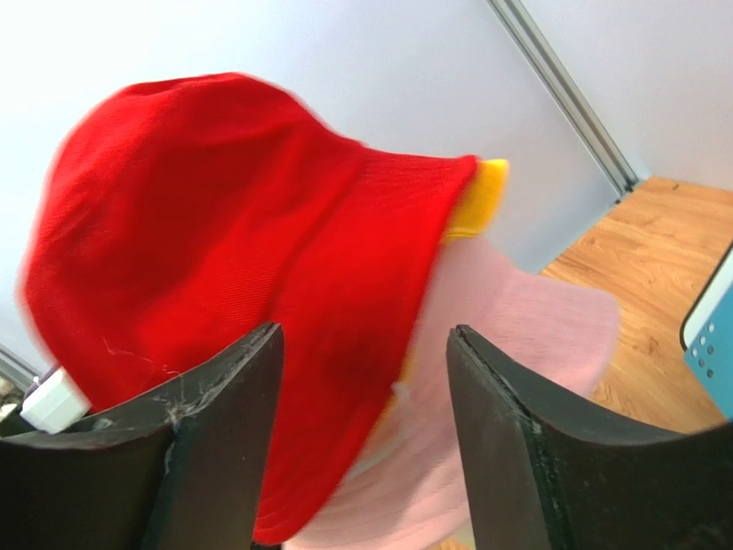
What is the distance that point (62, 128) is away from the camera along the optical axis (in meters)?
0.76

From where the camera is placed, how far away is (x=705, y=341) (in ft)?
1.52

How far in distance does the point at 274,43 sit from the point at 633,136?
58.9 cm

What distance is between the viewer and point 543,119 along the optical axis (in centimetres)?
85.7

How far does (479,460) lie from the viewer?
10.4 centimetres

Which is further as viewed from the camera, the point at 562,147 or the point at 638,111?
the point at 562,147

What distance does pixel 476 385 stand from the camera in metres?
0.11

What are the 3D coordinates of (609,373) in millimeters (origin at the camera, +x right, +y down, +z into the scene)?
(298, 120, 602)

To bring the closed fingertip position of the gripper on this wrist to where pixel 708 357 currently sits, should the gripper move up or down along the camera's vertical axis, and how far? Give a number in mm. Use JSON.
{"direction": "down", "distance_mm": 59}

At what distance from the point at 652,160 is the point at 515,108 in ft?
0.77

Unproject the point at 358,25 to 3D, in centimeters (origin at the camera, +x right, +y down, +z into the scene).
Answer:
(-1.3, -39.1, 76.7)

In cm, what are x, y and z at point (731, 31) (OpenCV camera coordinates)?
(36.2, -24.2, 48.6)

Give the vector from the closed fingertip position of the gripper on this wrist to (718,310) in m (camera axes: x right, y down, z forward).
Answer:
(0.325, 0.016, 0.300)

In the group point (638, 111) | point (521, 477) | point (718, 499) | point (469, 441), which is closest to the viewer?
point (718, 499)

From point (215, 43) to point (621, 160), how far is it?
2.327 ft

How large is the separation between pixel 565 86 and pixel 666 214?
0.874ft

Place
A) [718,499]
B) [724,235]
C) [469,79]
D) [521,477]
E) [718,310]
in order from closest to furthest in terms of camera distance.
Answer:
1. [718,499]
2. [521,477]
3. [718,310]
4. [724,235]
5. [469,79]

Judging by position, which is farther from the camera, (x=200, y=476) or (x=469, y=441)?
(x=469, y=441)

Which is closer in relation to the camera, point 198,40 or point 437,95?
point 198,40

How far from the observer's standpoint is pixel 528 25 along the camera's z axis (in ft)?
2.56

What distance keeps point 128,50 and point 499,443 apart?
2.741 ft

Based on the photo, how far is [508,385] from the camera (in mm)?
92

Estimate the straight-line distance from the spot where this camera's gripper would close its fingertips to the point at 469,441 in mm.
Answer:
48

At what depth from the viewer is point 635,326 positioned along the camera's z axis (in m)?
0.63

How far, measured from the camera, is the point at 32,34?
0.71 metres

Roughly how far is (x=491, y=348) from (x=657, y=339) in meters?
0.57

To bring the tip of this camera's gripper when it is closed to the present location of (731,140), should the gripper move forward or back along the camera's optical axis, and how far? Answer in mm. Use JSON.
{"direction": "forward", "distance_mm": 448}
